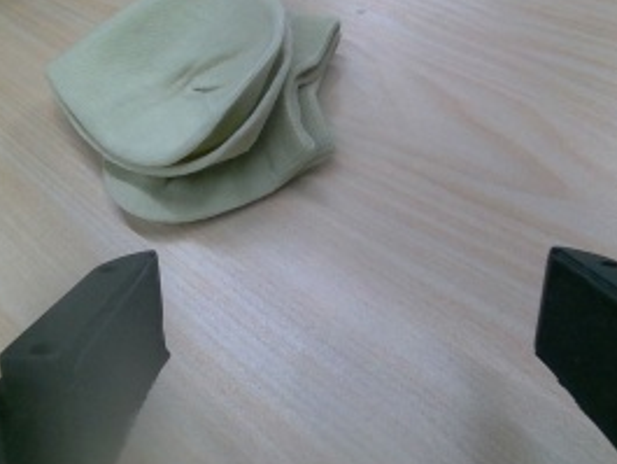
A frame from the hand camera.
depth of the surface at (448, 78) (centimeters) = 19
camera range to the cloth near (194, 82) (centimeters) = 17
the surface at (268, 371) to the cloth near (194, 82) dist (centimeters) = 10
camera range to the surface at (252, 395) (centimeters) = 13
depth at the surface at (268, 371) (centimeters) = 13
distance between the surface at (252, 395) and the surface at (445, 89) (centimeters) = 12
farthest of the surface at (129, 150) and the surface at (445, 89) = surface at (445, 89)
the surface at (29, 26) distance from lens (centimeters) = 22
